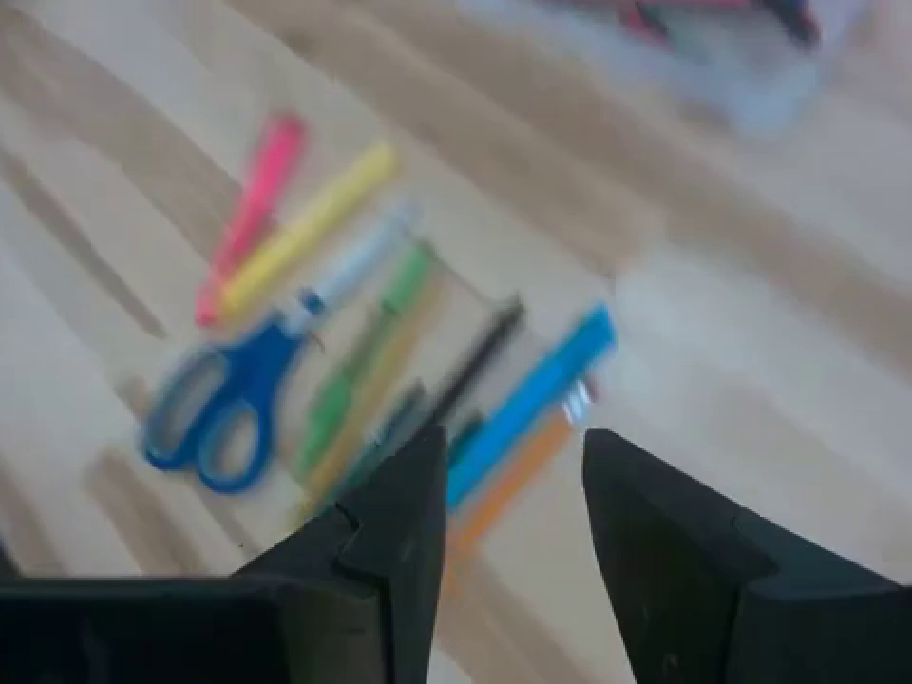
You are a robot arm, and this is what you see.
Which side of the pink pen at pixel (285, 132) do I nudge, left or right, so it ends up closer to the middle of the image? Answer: left
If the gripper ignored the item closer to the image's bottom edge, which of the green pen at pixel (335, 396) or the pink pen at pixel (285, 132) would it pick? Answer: the pink pen
